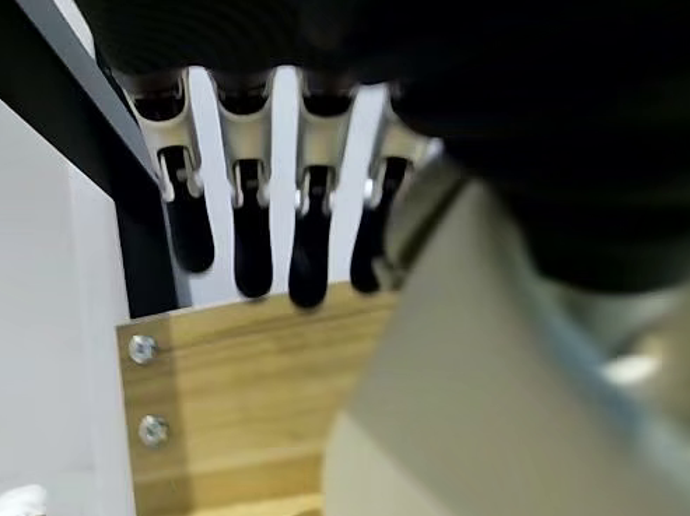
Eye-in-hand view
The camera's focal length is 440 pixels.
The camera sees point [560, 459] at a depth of three inches.
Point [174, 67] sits three inches from the camera.
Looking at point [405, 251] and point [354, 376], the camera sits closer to point [405, 251].
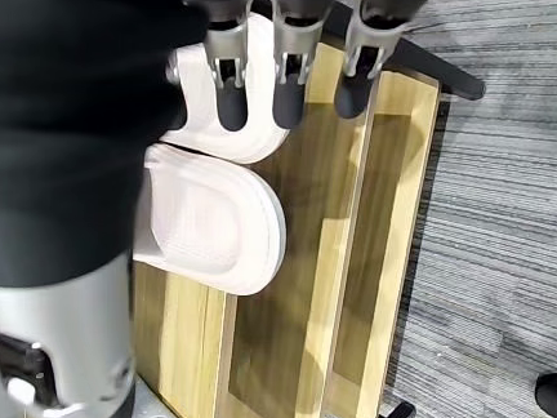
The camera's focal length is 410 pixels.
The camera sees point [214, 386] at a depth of fourteen inches.
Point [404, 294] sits twenty-nine inches from the camera.
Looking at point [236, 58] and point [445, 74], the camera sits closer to point [236, 58].
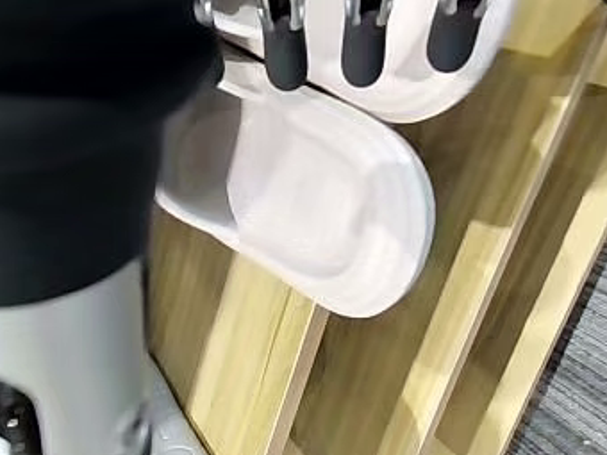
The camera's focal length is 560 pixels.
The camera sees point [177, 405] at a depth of sixteen inches.
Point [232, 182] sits thirteen inches from the camera.
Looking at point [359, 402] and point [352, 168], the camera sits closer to point [352, 168].
